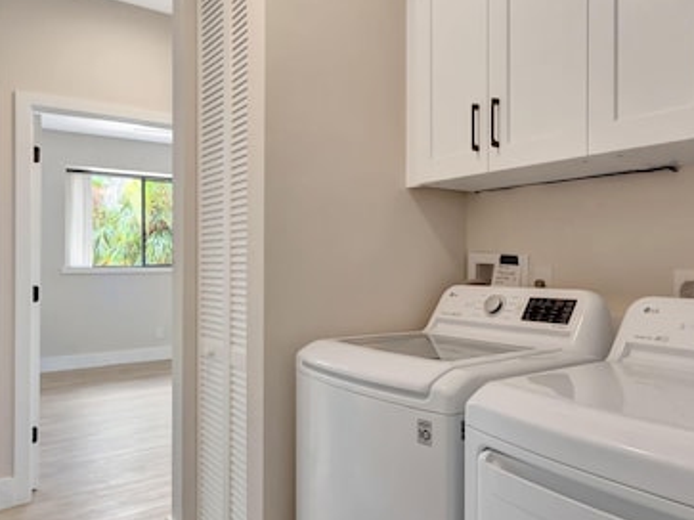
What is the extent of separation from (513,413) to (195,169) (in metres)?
1.77

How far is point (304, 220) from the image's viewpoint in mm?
1795

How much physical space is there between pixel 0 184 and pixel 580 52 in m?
2.76

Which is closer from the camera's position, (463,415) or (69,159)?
(463,415)

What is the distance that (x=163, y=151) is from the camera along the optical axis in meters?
6.76

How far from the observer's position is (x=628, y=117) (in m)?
1.32

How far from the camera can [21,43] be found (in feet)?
10.1

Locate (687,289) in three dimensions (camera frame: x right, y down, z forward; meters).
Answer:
(0.92, 0.08, 1.50)

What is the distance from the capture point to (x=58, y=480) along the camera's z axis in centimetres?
333

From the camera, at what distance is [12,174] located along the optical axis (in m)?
3.05

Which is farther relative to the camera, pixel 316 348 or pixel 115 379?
pixel 115 379

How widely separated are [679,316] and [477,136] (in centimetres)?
76

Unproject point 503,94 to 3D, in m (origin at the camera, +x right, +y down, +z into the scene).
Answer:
(0.46, -0.48, 1.65)

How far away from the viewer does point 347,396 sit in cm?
147

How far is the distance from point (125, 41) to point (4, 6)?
0.56m

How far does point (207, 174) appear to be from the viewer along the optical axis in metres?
2.34

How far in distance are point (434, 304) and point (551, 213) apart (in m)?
0.52

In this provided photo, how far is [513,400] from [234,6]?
168cm

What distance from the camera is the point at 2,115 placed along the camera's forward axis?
9.93ft

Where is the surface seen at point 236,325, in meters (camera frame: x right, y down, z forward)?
(-0.38, 0.23, 2.11)

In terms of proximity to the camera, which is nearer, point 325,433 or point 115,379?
point 325,433

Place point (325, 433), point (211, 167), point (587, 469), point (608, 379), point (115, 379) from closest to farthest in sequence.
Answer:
point (587, 469) → point (608, 379) → point (325, 433) → point (211, 167) → point (115, 379)

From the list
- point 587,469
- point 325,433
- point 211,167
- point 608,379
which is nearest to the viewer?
point 587,469
